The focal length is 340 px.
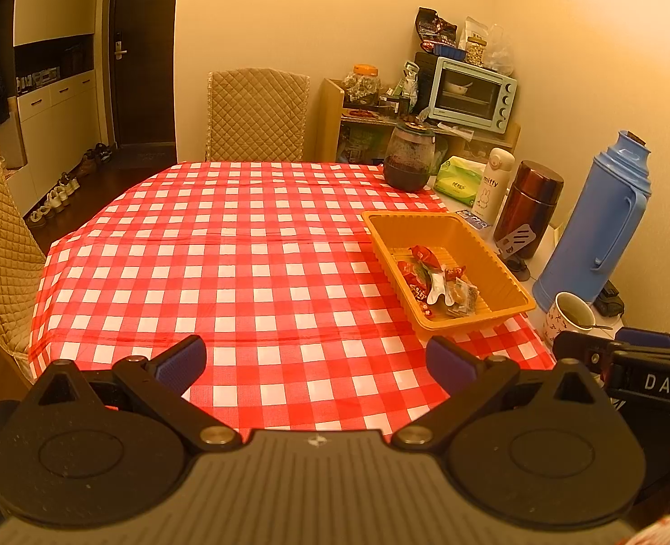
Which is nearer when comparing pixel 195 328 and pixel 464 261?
pixel 195 328

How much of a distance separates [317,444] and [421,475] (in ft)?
0.07

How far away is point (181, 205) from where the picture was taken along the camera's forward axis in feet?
2.12

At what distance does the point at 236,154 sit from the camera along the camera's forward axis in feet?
4.44

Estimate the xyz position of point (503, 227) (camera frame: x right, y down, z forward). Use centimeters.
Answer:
(38.1, -9.7, 68.9)

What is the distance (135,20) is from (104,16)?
0.33 meters

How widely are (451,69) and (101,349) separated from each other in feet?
5.00

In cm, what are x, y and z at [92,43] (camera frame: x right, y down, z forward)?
(-217.4, -206.2, 191.3)

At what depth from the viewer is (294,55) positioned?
1.34 m

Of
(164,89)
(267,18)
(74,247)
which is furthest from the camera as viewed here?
(164,89)

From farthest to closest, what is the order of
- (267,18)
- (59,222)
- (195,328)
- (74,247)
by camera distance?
(59,222)
(267,18)
(74,247)
(195,328)

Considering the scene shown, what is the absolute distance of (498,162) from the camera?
0.67 metres

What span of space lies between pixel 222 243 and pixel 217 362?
0.815 feet

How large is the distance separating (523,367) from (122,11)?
12.100ft

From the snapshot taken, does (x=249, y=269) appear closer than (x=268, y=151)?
Yes

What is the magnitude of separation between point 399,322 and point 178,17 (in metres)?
1.60

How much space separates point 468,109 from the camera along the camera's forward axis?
135.5cm

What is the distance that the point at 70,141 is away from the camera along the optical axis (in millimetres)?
1982

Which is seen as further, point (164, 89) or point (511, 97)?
point (164, 89)

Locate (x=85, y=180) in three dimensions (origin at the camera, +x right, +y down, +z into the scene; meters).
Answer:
(-2.071, -0.747, 2.164)

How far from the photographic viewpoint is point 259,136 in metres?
1.34

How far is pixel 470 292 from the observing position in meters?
0.52

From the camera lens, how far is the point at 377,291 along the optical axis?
527mm
